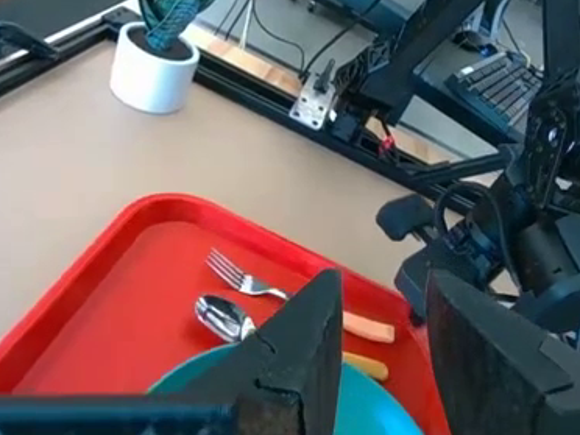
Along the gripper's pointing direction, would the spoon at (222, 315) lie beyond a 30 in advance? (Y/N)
N
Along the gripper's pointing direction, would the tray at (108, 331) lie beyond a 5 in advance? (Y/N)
Y
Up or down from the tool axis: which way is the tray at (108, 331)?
down
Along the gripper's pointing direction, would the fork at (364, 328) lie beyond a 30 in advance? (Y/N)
N
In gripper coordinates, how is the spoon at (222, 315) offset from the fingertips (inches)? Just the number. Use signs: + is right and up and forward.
(-4.6, -7.7, 11.8)
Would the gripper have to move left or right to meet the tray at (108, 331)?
left
